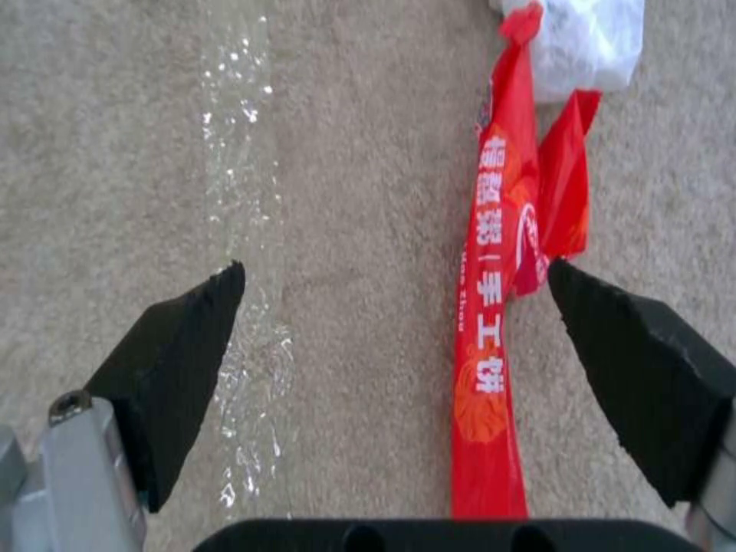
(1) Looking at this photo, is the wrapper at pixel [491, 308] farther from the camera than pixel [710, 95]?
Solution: no
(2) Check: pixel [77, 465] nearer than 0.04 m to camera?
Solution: no
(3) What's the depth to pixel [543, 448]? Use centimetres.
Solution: 20.6 cm
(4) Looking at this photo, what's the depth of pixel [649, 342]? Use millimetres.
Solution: 83 mm
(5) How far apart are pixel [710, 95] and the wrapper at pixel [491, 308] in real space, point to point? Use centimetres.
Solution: 21.0 cm
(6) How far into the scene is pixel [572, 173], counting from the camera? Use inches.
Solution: 8.1 in
